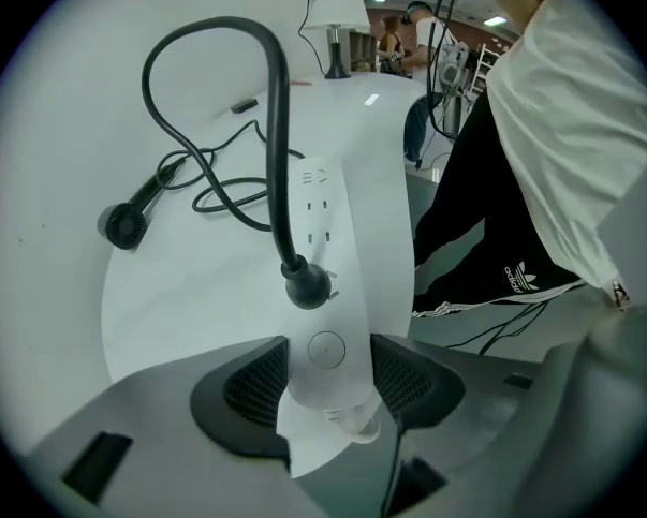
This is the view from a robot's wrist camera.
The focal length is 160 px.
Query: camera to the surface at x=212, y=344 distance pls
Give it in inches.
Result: ~5.5 in
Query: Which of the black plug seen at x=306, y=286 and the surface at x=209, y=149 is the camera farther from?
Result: the surface at x=209, y=149
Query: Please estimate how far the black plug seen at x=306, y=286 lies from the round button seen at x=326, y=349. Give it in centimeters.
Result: ~3.9 cm
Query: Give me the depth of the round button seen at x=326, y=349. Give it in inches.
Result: ~3.5 in
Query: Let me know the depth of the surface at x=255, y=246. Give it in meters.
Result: ~0.167 m
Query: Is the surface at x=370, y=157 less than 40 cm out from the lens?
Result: yes
